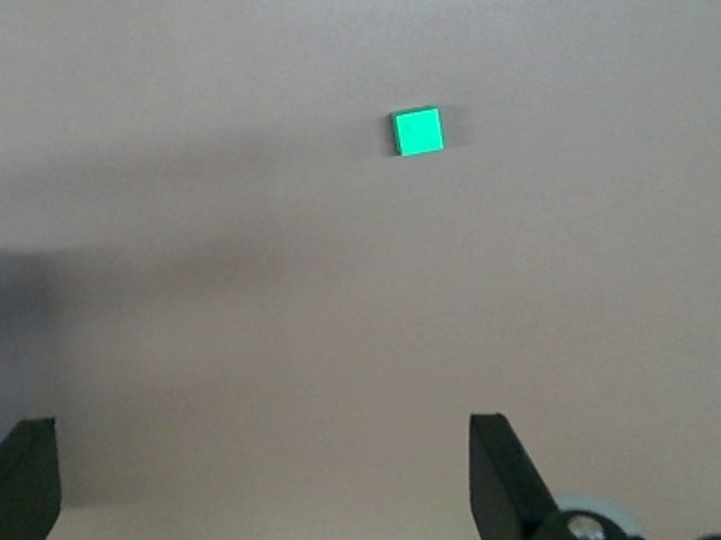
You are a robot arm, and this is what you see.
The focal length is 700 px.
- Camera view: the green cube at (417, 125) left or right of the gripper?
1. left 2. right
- 2.
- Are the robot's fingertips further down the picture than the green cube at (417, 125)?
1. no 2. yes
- 2.
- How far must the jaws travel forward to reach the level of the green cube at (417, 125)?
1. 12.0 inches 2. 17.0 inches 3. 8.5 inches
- 2.
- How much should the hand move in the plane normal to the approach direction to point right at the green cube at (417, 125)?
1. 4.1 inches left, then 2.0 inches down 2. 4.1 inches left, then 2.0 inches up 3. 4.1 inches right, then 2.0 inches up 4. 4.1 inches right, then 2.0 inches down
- 3.
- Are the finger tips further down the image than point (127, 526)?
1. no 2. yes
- 1.
